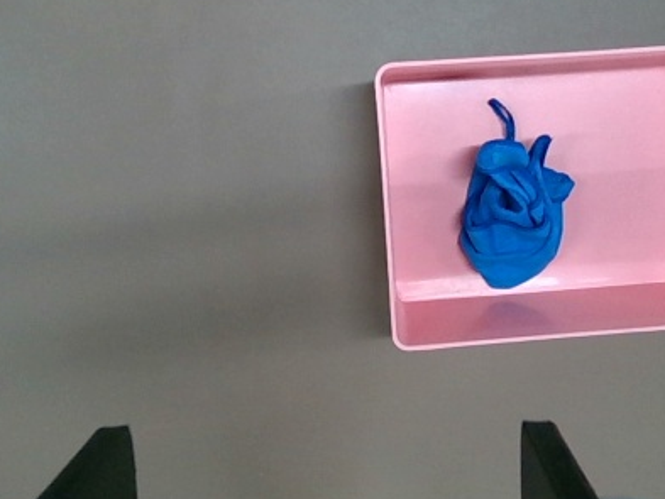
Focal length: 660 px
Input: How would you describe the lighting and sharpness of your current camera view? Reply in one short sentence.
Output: The light is soft and rather dim, with faint shadows on the surface, and the image is slightly soft but clear enough to make things out.
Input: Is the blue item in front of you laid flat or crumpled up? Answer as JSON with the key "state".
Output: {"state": "crumpled"}
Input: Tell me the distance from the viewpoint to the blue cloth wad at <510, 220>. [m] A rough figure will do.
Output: 0.59 m
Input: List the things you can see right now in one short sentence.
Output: I see a pink tray holding a crumpled blue piece of fabric-like material, a plain grey surface, and two dark gripper tips at the bottom edge.
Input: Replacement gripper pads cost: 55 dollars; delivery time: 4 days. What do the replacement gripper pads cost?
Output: 55 dollars
